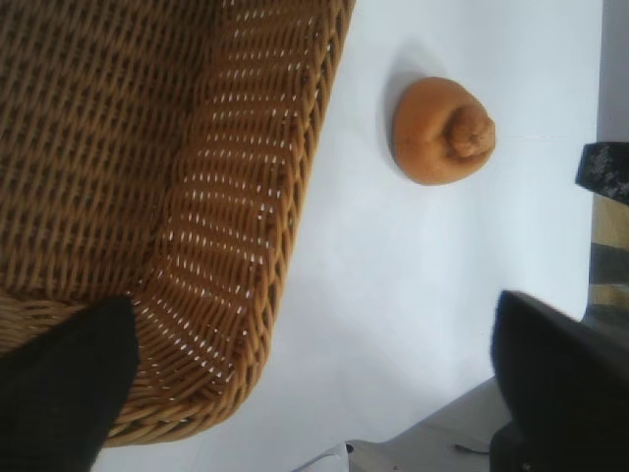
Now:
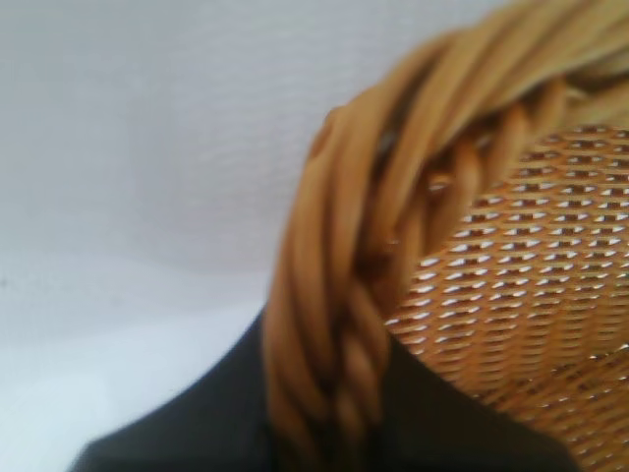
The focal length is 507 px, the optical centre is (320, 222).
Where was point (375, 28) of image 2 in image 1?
out of view
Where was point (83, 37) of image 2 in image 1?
out of view
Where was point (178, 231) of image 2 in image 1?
out of view
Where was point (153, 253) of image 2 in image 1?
out of view
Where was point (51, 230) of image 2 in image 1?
out of view
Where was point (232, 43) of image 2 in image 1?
out of view
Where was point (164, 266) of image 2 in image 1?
out of view
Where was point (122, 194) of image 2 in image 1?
out of view
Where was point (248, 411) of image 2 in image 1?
on the gripper
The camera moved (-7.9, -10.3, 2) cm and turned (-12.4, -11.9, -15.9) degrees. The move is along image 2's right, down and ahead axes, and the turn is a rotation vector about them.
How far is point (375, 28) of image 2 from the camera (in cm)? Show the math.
In image 1: out of view, so can't triangulate
Depth by eye ≈ 20.0 cm
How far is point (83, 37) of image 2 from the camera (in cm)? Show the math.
In image 1: out of view, so can't triangulate
Depth by eye ≈ 16.6 cm
